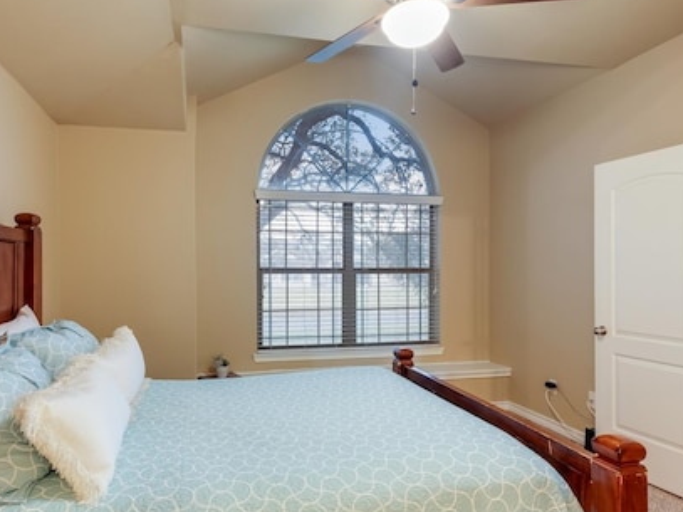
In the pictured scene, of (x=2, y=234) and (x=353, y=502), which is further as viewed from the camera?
(x=2, y=234)

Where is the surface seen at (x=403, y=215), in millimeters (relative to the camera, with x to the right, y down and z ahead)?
(540, -359, 4300)

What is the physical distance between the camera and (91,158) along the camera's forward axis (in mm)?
3130

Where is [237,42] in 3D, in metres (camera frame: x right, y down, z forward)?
(-0.68, -1.37, 2.99)

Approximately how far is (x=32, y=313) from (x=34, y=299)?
15cm

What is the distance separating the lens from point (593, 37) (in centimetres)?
291

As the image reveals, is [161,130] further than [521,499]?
Yes

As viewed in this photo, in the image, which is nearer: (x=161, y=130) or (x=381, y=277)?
(x=161, y=130)

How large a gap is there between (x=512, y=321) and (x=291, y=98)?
8.72 feet

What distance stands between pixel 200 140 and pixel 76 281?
1444mm

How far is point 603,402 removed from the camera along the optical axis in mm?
3042

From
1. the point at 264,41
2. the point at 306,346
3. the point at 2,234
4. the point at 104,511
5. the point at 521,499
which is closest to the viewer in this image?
the point at 104,511

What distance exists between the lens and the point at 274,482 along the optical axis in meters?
1.21

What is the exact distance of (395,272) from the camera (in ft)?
14.1

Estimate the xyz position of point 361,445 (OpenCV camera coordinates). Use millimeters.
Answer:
(57, 591, 1454)

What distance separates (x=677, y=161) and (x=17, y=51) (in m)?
3.43

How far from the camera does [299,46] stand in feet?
11.2

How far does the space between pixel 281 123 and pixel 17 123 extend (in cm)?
198

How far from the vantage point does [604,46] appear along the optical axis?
2.98 meters

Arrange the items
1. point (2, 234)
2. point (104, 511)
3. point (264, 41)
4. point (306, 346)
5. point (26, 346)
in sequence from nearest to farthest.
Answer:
1. point (104, 511)
2. point (26, 346)
3. point (2, 234)
4. point (264, 41)
5. point (306, 346)

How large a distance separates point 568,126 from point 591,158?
0.35 m

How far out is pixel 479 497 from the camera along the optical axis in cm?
126

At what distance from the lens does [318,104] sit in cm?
402
